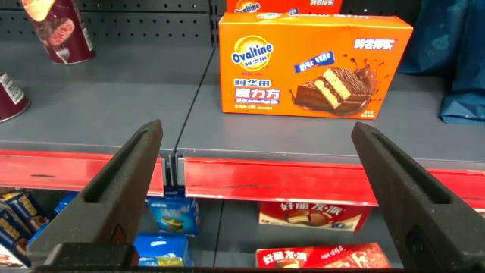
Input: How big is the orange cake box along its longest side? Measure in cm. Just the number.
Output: 17.4
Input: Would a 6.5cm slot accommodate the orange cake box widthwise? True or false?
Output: False
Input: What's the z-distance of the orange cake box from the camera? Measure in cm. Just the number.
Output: 24.8
